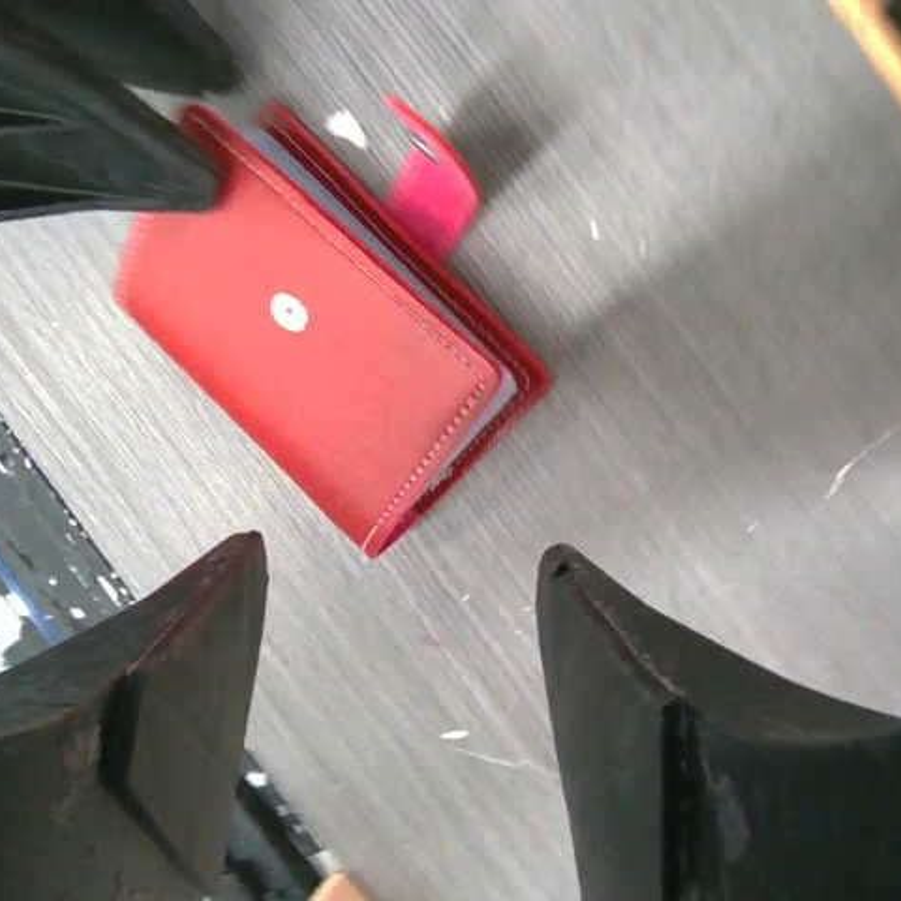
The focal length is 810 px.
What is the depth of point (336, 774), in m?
0.300
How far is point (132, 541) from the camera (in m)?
0.304
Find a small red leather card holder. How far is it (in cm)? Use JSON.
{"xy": [288, 290], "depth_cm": 19.6}
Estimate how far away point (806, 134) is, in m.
0.158
